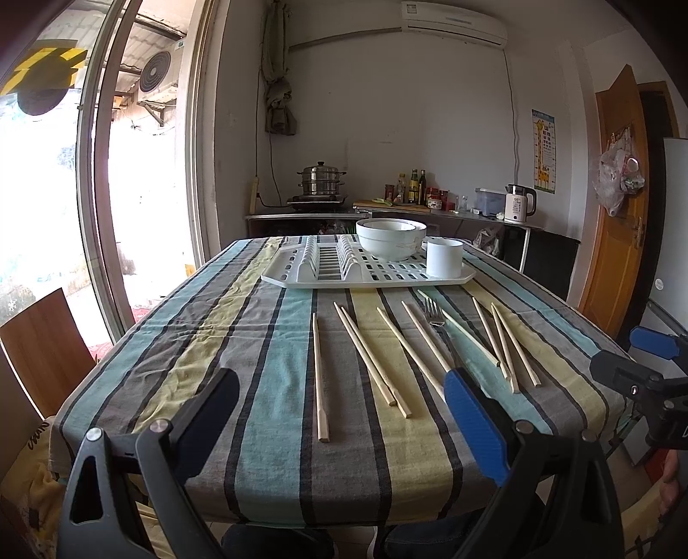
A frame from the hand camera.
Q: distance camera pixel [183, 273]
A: Around 138.0 centimeters.
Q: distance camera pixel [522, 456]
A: Around 4.9 centimeters.
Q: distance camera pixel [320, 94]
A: Around 152.7 centimeters.
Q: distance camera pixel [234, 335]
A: Around 30.0 centimeters.
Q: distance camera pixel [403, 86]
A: Around 143.1 centimeters.
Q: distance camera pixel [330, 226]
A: Around 157.9 centimeters.
